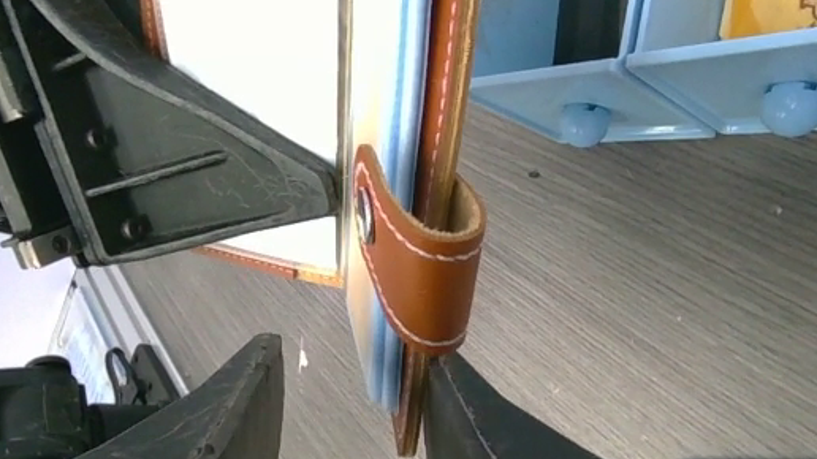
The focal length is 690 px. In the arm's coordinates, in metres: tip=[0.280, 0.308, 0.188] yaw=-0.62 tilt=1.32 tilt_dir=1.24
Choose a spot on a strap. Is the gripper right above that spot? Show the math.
Strap: pixel (423, 258)
Going straight down, the gripper lands at: (687, 412)
Gap right in the picture ≈ 0.035 m (measured in the arm's xy plane; from this camera angle, the point appears left of the landing spot)
Gap up in the picture ≈ 0.010 m
Picture right, in the arm's axes = (cos(yaw), sin(yaw)) = (cos(-0.62), sin(-0.62)) = (0.814, -0.581)
Picture up, in the arm's axes = (-sin(yaw), cos(yaw)) = (0.581, 0.814)
Move = gap right × picture right + gap up × picture up = 0.035 × (0.814, -0.581) + 0.010 × (0.581, 0.814) = (0.034, -0.012) m
Goal = tip + move = (0.280, 0.308) + (0.034, -0.012) = (0.314, 0.296) m
Length of the move = √(0.034² + (-0.012)²) = 0.036 m
Lined up (within 0.02 m)? 0.036 ≥ 0.02, so no
